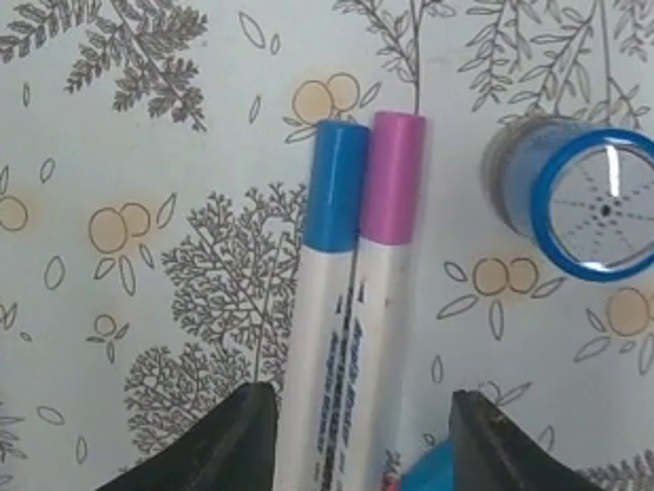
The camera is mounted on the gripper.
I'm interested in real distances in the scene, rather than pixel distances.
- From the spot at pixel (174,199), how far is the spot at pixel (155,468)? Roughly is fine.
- 11 cm
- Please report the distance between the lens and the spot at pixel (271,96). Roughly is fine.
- 20 cm
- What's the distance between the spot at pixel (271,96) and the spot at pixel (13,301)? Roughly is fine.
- 8 cm
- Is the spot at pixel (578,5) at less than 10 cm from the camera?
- no
